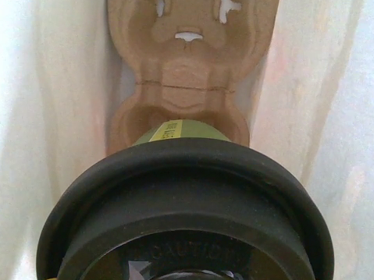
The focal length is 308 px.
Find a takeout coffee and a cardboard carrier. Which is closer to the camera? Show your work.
Takeout coffee: pixel (184, 198), depth ≈ 6.7 cm
Cardboard carrier: pixel (188, 65), depth ≈ 21.6 cm
Compare the depths: 6.7 < 21.6
Closer to the camera: takeout coffee
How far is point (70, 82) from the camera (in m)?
0.160
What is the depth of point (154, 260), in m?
0.072
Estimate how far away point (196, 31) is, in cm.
23.1
